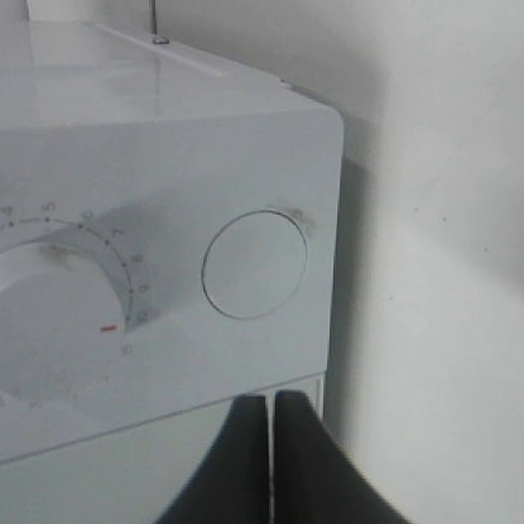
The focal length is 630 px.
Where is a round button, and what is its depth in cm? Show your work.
Pixel: (253, 268)
Edges: (209, 301), (298, 230)
Apparent size = sqrt((298 - 209)^2 + (301 - 230)^2) = 114 px
Real size: about 3.4 cm
Distance from the camera = focal length * real size / apparent size = 630 * 3.4 / 114 = 18.8 cm
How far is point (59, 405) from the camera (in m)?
0.18
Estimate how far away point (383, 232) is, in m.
0.20
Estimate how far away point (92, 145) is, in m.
0.16
